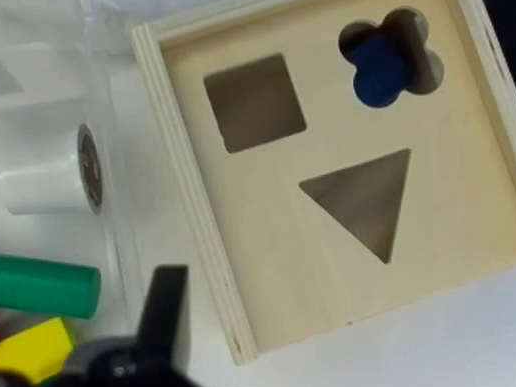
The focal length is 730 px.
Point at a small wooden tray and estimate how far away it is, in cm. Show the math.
Location: (363, 206)
Edges: (182, 197), (512, 83)
Apparent span = sqrt((512 - 182)**2 + (197 - 83)**2) = 349 px
Physical span ~ 14.1 cm
Distance from the camera = focal length * physical span / apparent span = 730 * 14.1 / 349 = 29.5 cm
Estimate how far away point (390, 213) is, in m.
0.298
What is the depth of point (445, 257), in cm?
29.6
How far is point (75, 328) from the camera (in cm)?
40.2
